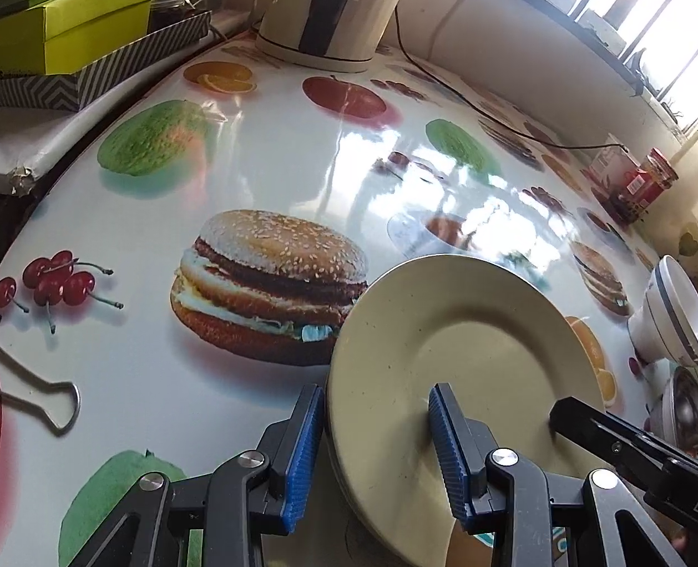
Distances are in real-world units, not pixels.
A straight line from the spot at (387, 283) to the spot at (534, 269) would be 15.7 cm long.
The direct distance between the spot at (193, 491) and the spot at (384, 506) works out to 5.6 cm.
The spot at (147, 157) appears at a camera distance of 17.4 cm.
In camera coordinates, the spot at (384, 506) has a depth of 8.7 cm.
From the lens, the spot at (534, 269) is about 23.1 cm away.
The image puts the spot at (387, 283) at a depth of 13.4 cm.
In this photo, of the spot at (603, 127) and the spot at (658, 273), the one closer to the camera is the spot at (658, 273).
The distance separating the spot at (147, 157) and the spot at (658, 273) is roughly 39.8 cm.
